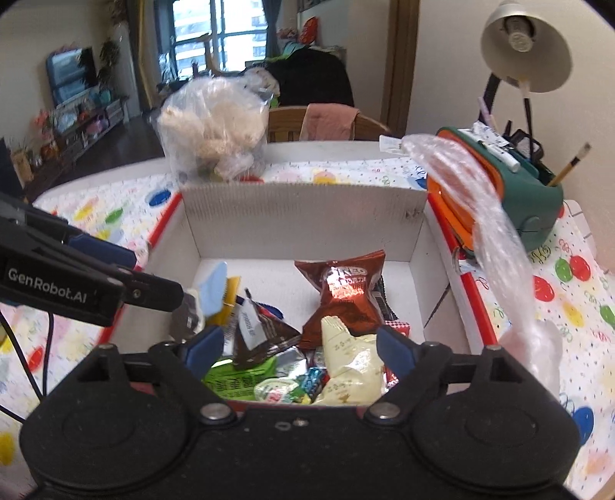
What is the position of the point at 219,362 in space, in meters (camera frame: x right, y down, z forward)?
(-0.072, 0.087, 0.232)

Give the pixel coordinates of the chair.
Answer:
(282, 124)

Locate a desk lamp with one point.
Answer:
[523,50]

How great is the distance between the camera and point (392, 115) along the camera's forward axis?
6.496 feet

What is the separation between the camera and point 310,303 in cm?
31.6

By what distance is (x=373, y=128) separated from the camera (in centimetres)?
72.0

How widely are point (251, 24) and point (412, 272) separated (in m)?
4.91

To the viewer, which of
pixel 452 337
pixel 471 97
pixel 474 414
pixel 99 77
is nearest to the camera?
pixel 474 414

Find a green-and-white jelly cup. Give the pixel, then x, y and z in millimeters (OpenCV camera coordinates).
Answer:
(275,389), at (-21, 101, 214)

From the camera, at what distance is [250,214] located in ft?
1.03

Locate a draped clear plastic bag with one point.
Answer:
(492, 239)

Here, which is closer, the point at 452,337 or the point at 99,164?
the point at 452,337

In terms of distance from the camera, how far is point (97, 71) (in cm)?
264.5

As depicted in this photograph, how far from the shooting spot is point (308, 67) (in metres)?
1.59

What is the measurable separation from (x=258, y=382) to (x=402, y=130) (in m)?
2.36

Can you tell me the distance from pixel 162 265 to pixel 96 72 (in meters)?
4.64

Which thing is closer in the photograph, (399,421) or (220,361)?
(399,421)

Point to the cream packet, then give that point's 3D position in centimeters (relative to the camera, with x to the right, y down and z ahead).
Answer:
[350,365], at (3.3, 7.2, 18.8)

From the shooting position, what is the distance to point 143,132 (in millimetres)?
2971

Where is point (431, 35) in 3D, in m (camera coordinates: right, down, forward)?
(0.467, -0.820, 0.717)

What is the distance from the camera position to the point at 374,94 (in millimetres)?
1858

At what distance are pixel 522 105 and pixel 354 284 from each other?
0.65 m
